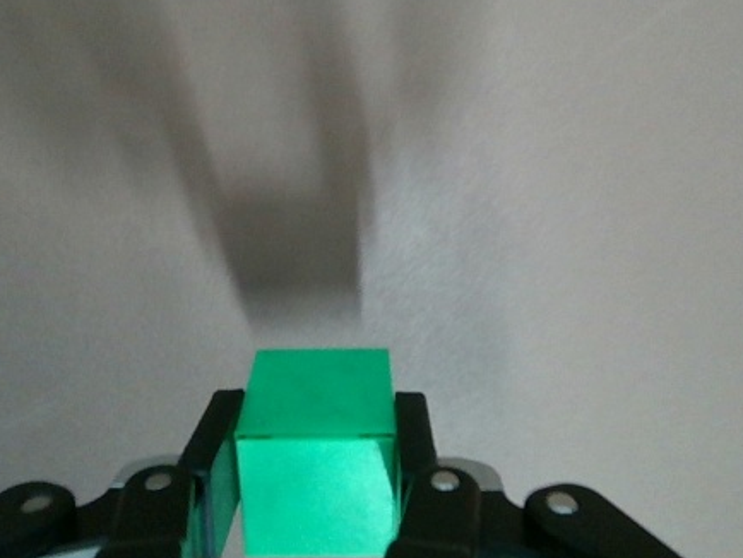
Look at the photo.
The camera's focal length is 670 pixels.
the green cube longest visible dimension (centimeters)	4.6
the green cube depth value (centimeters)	13.6
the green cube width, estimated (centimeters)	3.3
